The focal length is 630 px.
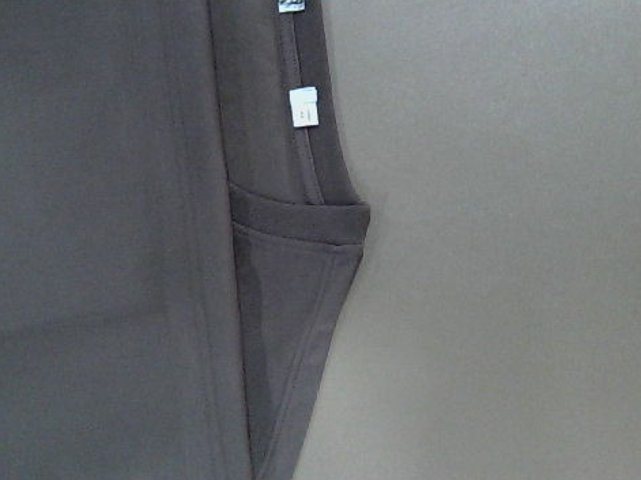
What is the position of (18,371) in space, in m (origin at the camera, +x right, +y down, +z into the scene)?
(-0.160, 0.070, 0.330)

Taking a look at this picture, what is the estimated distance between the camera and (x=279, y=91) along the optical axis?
30.6 centimetres

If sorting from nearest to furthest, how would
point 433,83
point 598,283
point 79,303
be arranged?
point 598,283, point 433,83, point 79,303

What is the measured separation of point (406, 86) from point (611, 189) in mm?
101

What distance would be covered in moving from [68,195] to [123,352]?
89 mm

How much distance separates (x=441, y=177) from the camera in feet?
0.95

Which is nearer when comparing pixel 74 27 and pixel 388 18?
pixel 388 18

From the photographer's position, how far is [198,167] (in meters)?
0.31

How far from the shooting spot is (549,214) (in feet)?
0.91

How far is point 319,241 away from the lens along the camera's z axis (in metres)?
0.29

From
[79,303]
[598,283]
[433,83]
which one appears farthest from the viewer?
[79,303]

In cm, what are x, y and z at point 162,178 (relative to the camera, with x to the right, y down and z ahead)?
(-8.0, -3.1, 31.7)

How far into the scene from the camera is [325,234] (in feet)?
0.96

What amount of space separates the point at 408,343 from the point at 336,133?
4.08 inches

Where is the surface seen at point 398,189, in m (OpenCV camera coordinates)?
(0.036, -0.023, 0.293)

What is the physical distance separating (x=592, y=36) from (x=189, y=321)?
0.742ft

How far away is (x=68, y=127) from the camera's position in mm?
334

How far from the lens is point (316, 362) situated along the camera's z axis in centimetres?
29.3

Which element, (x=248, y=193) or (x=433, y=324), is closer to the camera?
(x=433, y=324)

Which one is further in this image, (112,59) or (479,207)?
(112,59)

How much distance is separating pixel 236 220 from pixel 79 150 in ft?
0.32

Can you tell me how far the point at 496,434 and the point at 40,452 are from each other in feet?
0.75

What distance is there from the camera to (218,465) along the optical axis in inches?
11.81
